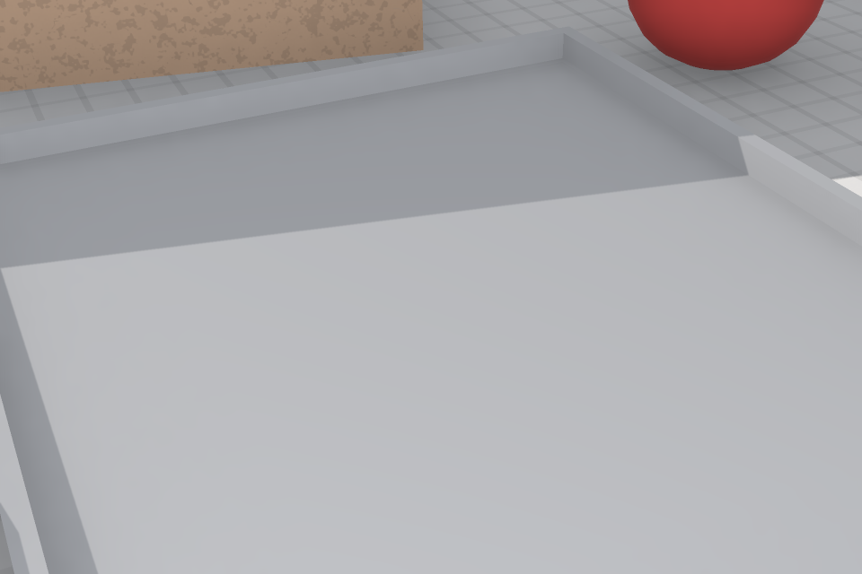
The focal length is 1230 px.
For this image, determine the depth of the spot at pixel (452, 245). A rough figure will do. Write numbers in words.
twenty-nine centimetres
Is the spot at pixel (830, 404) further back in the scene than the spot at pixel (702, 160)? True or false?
false
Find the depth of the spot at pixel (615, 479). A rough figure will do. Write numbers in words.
twenty-one centimetres
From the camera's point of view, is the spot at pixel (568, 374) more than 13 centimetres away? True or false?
true
